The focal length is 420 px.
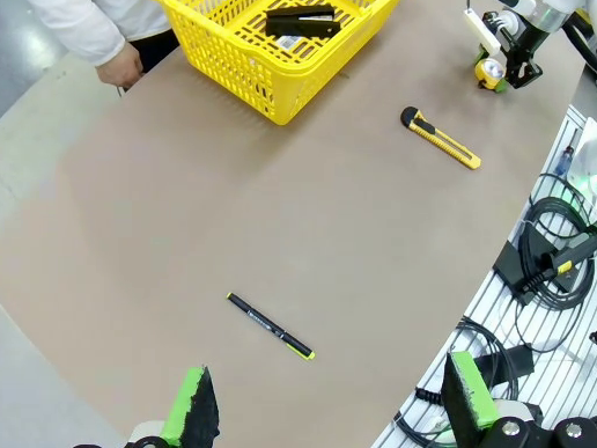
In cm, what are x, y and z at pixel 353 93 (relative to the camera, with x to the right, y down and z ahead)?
(8.5, -20.4, 62.9)

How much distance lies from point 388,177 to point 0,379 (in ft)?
5.04

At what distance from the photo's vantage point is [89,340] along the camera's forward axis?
48.9 centimetres

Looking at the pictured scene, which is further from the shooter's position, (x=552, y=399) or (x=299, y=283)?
(x=552, y=399)

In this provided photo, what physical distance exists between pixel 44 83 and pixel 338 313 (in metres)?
1.77

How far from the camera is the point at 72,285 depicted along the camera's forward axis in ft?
1.66

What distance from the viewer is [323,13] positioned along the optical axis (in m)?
0.63

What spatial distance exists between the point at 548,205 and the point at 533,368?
1.114ft

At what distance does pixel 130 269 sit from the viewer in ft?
1.71

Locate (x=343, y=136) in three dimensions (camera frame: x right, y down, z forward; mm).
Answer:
(65, -130, 606)

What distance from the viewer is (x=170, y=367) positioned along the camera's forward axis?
0.49 metres

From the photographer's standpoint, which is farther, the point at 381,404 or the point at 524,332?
the point at 524,332

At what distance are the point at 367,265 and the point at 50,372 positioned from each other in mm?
1288

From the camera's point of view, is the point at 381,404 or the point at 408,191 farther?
the point at 408,191

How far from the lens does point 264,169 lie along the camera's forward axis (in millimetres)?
578

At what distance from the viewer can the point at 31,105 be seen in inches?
61.22

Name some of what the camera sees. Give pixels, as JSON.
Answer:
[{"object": "basket", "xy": [231, 31]}]

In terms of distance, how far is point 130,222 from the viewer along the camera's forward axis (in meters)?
0.54
